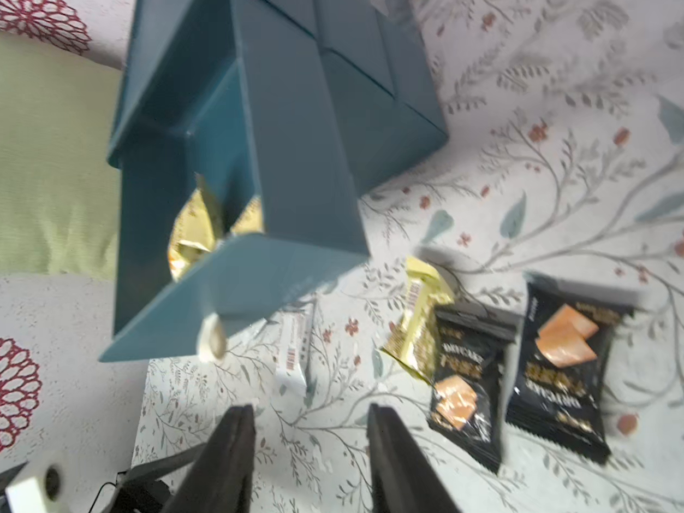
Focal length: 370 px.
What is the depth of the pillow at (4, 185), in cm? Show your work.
True size ≈ 38.6 cm
Opposite edges: (2, 273), (8, 34)
Apparent size = √((8 − 2)² + (273 − 34)²) = 239 px
Depth = focal length × true size / apparent size = 370 × 38.6 / 239 = 59.8 cm
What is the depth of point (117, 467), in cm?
75.8
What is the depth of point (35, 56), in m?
0.63
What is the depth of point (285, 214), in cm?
13.4
